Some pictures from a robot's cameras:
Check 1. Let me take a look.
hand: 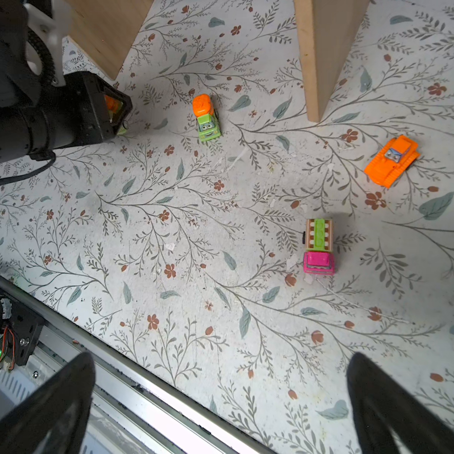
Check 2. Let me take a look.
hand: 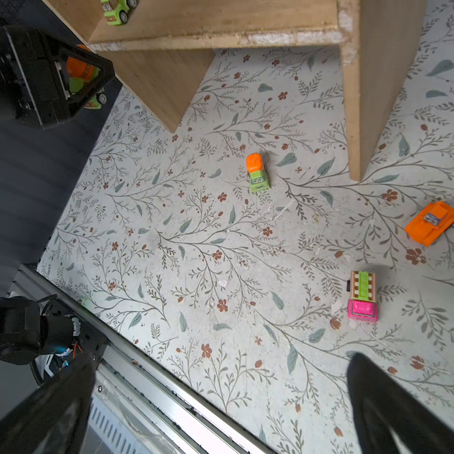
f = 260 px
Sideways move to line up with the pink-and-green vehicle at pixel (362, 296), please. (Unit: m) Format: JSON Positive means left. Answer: {"left_m": -0.155}
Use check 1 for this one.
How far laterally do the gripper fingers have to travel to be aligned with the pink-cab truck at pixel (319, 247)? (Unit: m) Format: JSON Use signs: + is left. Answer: {"left_m": -0.095}
